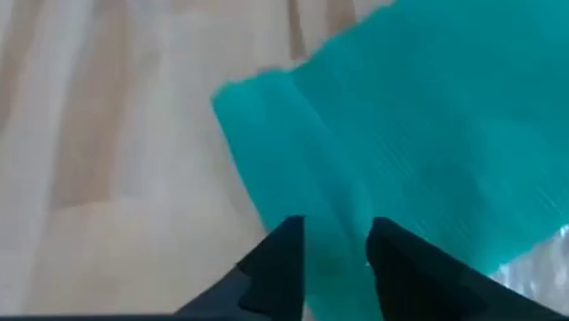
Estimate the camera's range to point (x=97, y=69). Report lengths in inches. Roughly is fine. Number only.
7
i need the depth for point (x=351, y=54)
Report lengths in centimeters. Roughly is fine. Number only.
15
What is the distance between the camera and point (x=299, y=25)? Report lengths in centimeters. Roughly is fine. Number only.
17
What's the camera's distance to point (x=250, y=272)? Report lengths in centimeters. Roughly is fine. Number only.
7
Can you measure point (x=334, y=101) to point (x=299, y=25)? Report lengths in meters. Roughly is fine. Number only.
0.04
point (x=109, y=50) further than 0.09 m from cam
Yes.
